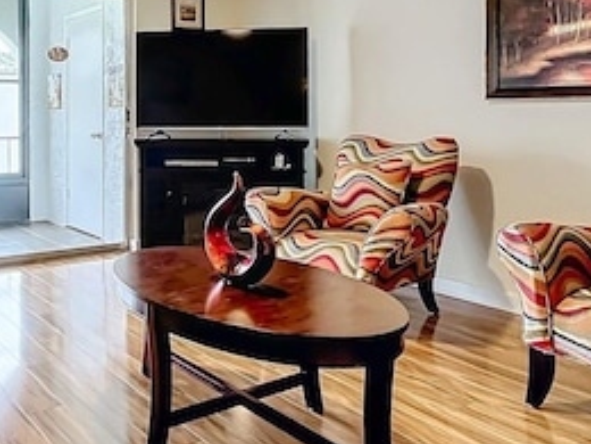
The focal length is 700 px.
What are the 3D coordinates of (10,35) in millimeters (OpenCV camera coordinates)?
(-2716, -1781, 6222)

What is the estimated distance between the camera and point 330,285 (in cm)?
243

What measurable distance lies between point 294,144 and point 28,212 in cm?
307

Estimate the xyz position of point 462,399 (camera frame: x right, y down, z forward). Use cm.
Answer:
(60, 66, 288)

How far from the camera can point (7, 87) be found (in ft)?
20.7

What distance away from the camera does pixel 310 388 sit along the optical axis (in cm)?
264

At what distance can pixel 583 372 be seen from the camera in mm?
3277

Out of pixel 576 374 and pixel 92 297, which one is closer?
pixel 576 374

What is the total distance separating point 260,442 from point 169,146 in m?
3.02

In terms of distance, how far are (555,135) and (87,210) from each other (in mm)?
3841

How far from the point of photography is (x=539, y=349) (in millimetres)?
2809

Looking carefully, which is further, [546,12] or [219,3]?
[219,3]

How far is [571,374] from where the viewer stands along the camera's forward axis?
3.25m

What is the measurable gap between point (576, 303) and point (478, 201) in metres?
1.70

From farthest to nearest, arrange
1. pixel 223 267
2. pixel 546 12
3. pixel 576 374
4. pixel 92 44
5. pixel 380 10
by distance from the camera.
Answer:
pixel 92 44 → pixel 380 10 → pixel 546 12 → pixel 576 374 → pixel 223 267

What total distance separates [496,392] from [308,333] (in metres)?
1.37

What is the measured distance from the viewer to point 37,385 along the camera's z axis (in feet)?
8.88

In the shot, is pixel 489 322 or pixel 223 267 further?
pixel 489 322

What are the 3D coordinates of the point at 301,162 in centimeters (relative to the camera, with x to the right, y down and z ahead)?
(1, -43, 510)

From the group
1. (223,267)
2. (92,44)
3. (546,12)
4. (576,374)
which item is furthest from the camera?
(92,44)

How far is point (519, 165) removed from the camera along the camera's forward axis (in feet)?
13.5

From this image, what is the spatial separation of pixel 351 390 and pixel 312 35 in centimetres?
310

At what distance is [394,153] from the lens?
4163 mm
